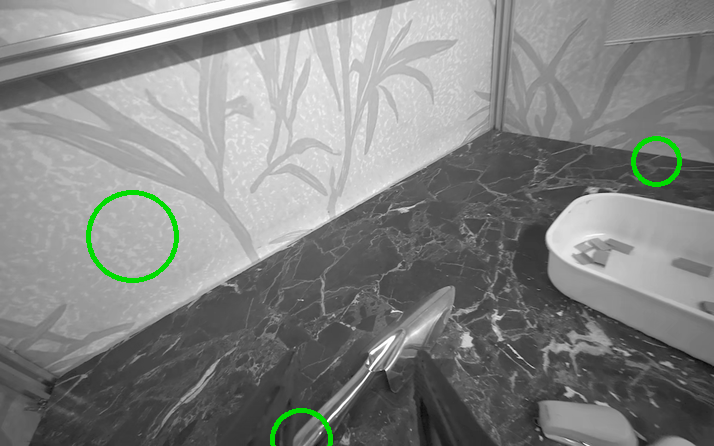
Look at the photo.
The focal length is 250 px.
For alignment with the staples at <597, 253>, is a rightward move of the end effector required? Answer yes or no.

Yes.

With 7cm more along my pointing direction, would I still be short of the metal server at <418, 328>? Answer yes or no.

Yes.

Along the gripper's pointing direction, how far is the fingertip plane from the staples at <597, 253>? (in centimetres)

23.3cm.

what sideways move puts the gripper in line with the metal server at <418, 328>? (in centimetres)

Right by 8.2cm.

